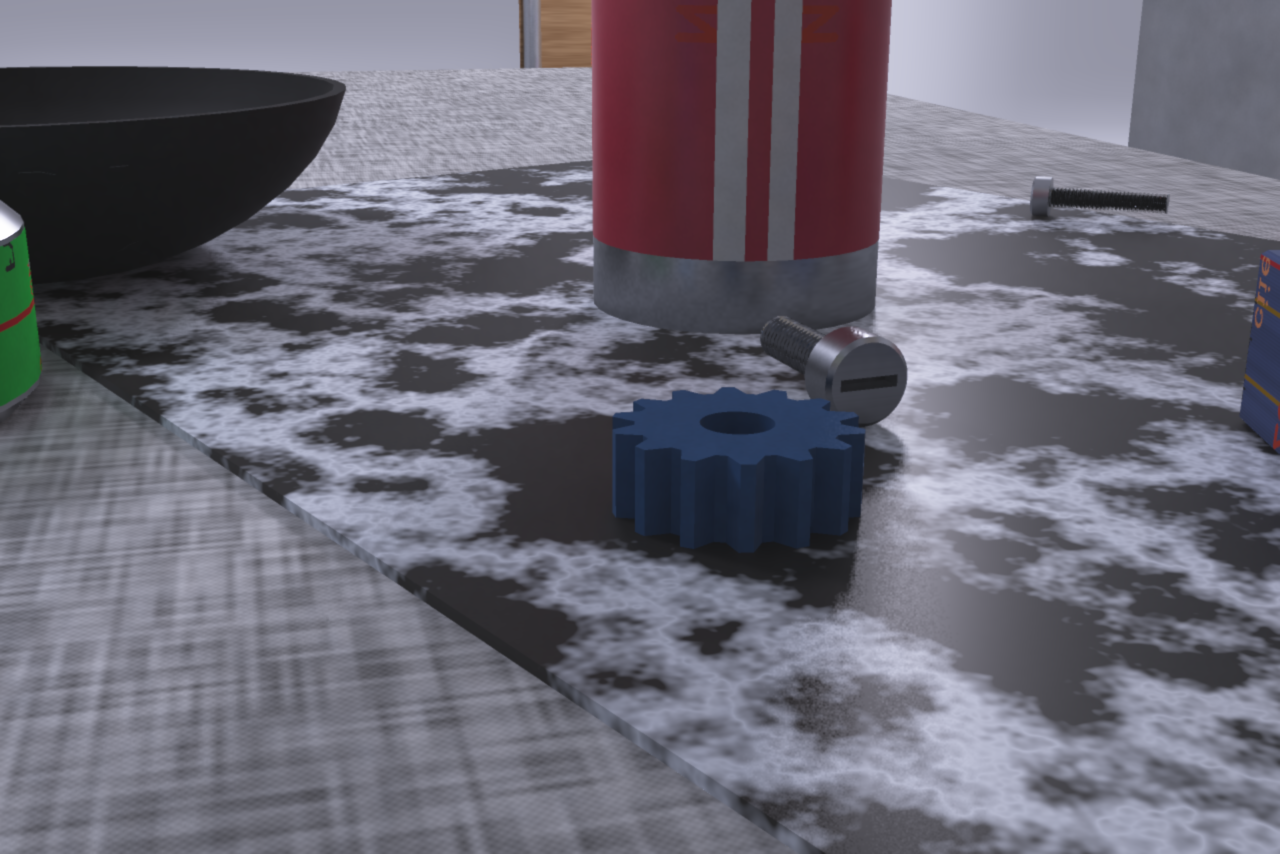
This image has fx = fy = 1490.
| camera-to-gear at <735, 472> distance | 0.19 metres. |
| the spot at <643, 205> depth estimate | 0.30 metres. |
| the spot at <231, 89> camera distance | 0.43 metres. |
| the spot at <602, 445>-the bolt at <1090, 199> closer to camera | The spot at <602, 445>. |
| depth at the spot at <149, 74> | 0.44 metres. |
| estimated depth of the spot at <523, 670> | 0.16 metres. |
